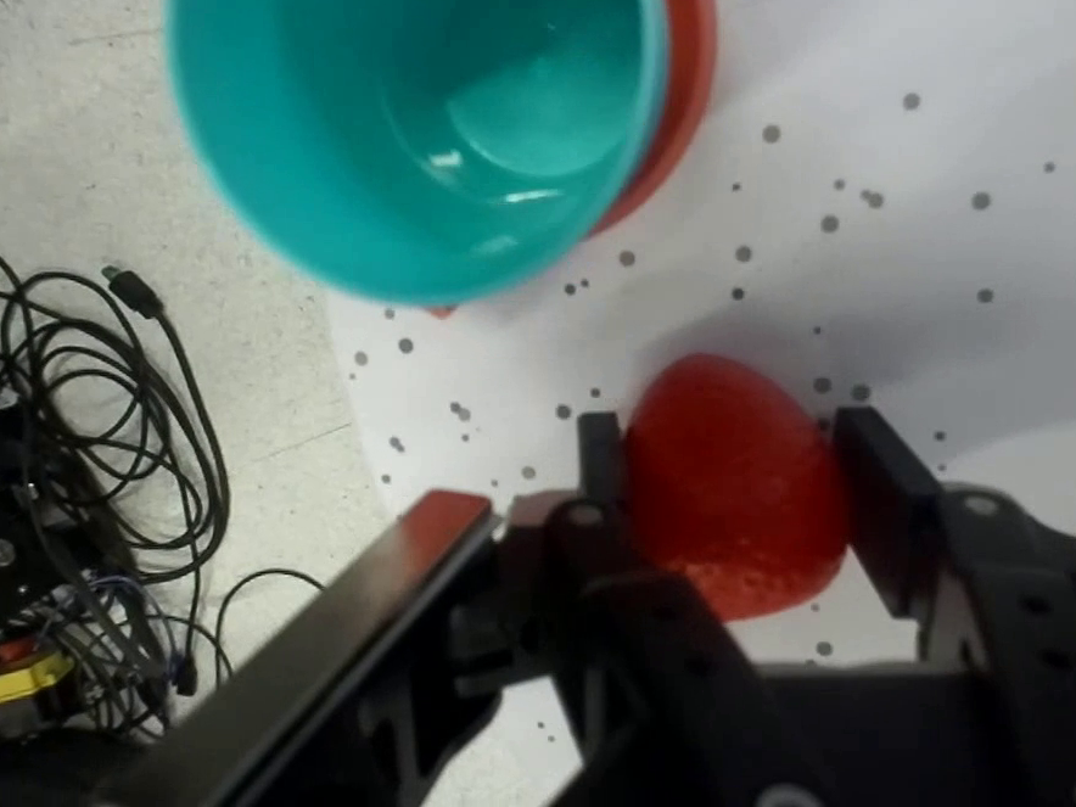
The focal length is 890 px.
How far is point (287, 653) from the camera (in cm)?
9.4
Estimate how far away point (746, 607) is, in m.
0.15
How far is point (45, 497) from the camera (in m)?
0.85
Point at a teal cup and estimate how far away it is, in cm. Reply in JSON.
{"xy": [418, 115], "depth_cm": 14.1}
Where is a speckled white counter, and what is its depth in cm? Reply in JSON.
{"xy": [975, 248], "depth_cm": 15.9}
